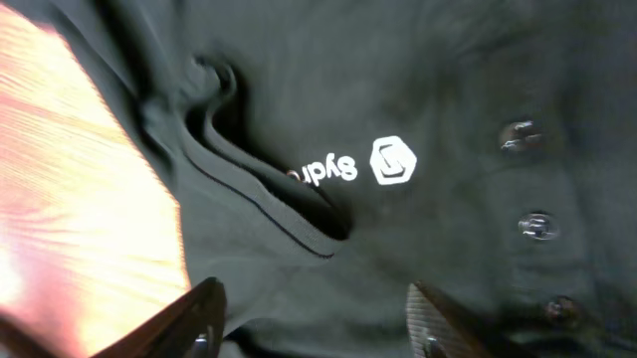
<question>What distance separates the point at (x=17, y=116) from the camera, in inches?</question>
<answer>Somewhere near 10.9 inches.</answer>
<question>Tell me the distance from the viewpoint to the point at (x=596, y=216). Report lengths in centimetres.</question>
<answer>I'd say 12.9 centimetres.</answer>
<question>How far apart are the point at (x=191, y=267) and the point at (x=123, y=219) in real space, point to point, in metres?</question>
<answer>Straight line: 0.085 metres.</answer>
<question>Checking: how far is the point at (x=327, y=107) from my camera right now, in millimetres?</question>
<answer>It's about 162 millimetres away.</answer>
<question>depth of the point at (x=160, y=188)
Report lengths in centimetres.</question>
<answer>Around 22.7 centimetres.</answer>
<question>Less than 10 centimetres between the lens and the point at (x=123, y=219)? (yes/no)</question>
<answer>No</answer>
